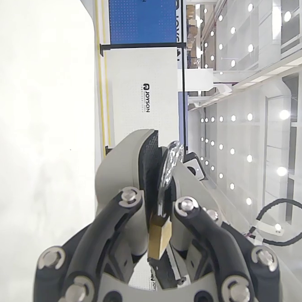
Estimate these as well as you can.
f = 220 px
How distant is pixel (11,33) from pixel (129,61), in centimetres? 291.2
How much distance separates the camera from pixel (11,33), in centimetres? 25.0
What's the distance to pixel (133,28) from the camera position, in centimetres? 286.8
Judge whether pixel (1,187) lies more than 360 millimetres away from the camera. no
